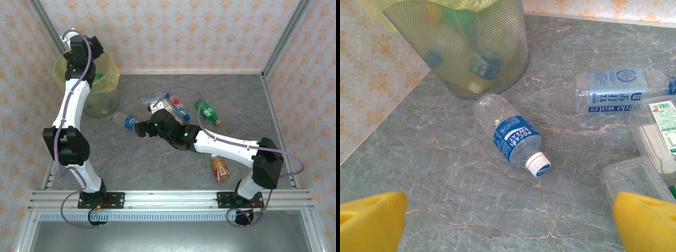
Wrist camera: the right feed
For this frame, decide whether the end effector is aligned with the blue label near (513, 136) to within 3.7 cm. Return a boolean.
False
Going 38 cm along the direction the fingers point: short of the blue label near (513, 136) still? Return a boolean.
False
